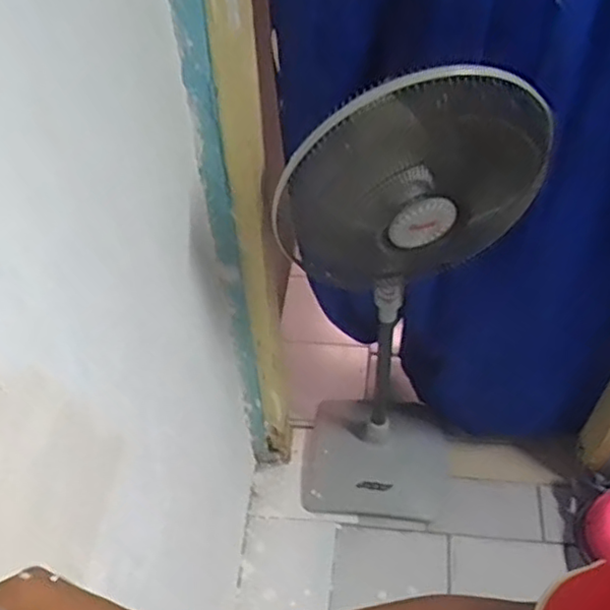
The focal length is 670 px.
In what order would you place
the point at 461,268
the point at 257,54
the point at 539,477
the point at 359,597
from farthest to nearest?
the point at 539,477, the point at 359,597, the point at 461,268, the point at 257,54

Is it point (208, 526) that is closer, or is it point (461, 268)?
point (461, 268)

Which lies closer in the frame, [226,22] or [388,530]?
[226,22]

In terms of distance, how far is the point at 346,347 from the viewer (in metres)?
1.991

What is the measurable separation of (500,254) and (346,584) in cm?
89.9

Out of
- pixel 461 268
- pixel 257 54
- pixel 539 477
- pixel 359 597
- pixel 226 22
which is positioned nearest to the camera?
pixel 226 22

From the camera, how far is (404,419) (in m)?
1.786

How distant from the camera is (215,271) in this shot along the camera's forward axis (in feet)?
4.457

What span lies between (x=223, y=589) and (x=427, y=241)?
3.233 ft

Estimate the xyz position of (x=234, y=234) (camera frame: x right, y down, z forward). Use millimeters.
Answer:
(-132, -121, 1294)

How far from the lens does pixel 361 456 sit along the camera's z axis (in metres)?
1.769

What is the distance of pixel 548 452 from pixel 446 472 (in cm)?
32.1

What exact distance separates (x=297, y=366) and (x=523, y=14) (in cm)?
120.4

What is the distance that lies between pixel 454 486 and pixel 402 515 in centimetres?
16.6

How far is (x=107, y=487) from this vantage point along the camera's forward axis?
782 millimetres

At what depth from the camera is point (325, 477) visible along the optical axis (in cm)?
176.2

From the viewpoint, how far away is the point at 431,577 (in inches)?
64.51

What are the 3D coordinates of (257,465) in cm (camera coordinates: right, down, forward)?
(-12.7, 43.4, 175.9)

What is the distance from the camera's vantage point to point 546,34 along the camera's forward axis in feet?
3.500

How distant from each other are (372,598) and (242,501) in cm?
41.3

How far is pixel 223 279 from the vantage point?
1.373 m

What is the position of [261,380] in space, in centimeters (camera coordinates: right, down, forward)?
(-10.2, 18.6, 158.4)

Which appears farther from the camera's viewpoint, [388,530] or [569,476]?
[569,476]
